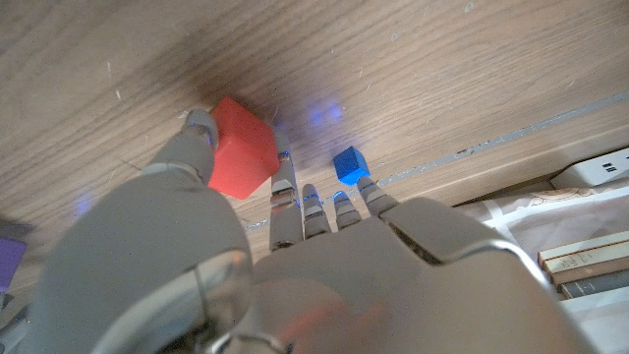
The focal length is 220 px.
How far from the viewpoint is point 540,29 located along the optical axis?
0.491ft

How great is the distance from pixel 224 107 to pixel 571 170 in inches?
23.10

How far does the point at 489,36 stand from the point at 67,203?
36.5 centimetres

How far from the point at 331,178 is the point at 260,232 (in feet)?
0.57

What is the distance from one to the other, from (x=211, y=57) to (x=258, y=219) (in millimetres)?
231

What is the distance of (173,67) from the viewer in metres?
0.12

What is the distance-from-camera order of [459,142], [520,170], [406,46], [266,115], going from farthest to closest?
[520,170]
[459,142]
[266,115]
[406,46]

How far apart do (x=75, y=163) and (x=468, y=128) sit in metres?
0.35

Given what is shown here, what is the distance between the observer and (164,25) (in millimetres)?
106

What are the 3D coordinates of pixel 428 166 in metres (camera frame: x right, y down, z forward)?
(0.156, -0.019, 0.288)

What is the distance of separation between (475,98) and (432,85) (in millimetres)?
56

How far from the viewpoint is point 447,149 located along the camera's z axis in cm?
26.2

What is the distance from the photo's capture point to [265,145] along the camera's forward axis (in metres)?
0.14

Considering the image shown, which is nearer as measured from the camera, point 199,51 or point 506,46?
point 199,51

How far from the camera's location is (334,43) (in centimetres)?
13.0

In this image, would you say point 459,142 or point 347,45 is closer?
point 347,45

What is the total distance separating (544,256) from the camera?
1.247ft

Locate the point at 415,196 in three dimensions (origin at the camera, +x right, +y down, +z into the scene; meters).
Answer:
(0.177, 0.022, 0.369)

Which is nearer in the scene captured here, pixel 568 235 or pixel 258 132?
pixel 258 132

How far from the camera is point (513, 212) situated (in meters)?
0.41

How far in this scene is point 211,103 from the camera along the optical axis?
0.15 meters

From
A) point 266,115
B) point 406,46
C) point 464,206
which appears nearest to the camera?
point 406,46

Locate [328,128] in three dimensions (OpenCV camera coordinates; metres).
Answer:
(0.016, -0.043, 0.190)
